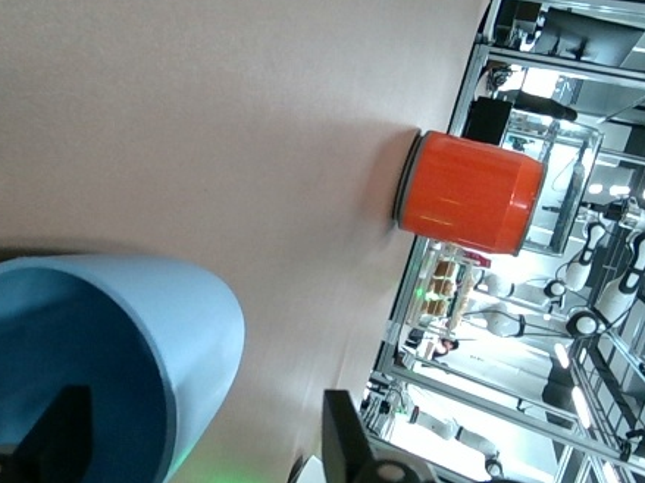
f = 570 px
| camera-to-cup @ (187,331) distance | 0.16 m |
| the cup @ (187,331) alignment move from the gripper axis | Left: 0.01 m, up: 0.03 m |
